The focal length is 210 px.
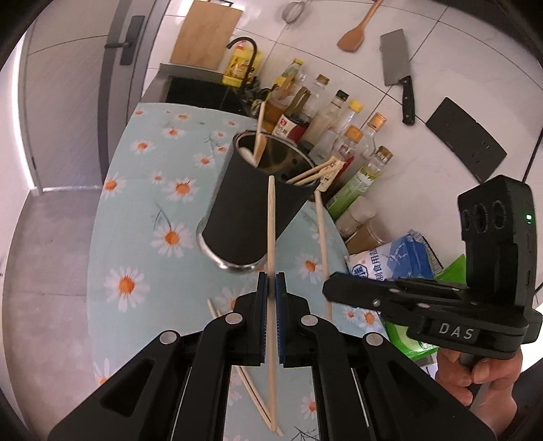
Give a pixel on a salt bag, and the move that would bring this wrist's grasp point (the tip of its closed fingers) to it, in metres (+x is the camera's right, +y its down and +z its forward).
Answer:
(394,258), offset (0.230, 0.025, 0.217)

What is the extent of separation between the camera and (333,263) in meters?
0.395

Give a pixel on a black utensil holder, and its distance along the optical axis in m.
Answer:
(251, 210), 0.214 m

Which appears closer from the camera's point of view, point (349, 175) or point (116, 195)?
point (116, 195)

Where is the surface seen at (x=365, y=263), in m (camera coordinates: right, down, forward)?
(0.178, 0.069, 0.371)

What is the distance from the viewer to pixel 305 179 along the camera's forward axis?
0.228 meters

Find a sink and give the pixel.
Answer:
(204, 90)

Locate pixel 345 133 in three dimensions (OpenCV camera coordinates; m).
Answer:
(0.150, -0.192, 0.383)

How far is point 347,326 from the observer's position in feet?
1.033

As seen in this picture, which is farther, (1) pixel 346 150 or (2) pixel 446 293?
(1) pixel 346 150

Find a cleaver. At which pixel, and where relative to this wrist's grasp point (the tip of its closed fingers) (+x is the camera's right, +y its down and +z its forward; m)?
(397, 68), offset (0.297, -0.413, 0.193)

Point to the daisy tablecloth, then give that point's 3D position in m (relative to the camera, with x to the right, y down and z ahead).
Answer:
(136, 210), at (-0.213, -0.025, 0.276)

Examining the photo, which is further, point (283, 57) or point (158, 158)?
point (283, 57)

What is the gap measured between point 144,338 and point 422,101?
0.631 meters

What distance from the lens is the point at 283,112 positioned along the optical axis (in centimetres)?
56.1

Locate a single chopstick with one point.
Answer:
[270, 221]

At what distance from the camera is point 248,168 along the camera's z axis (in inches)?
7.28

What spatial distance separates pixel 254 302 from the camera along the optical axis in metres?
0.093

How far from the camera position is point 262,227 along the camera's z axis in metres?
0.235

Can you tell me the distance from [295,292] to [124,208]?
0.993 feet

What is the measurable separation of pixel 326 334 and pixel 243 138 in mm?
214

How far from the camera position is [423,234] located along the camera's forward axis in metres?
0.345

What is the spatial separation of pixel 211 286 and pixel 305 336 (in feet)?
0.710
